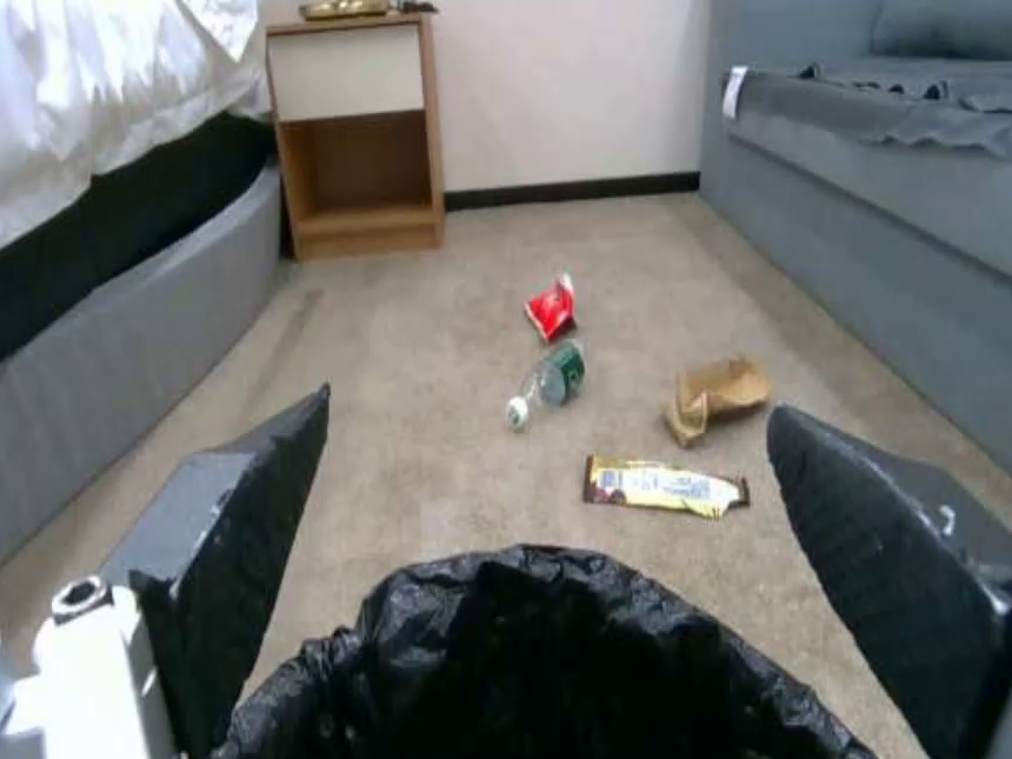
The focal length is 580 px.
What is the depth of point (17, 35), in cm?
66.9
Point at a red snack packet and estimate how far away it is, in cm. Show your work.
Pixel: (552, 310)
Edges: (533, 323), (573, 295)
Span in pixels = sqrt((573 - 533)^2 + (323 - 295)^2) = 49 px
Physical span ≈ 9.4 cm
Depth = focal length * physical span / span in pixels = 580 * 9.4 / 49 = 111.3 cm
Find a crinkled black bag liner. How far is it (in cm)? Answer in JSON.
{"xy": [521, 668], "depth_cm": 24.3}
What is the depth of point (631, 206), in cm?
177.7
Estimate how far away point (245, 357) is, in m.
1.13
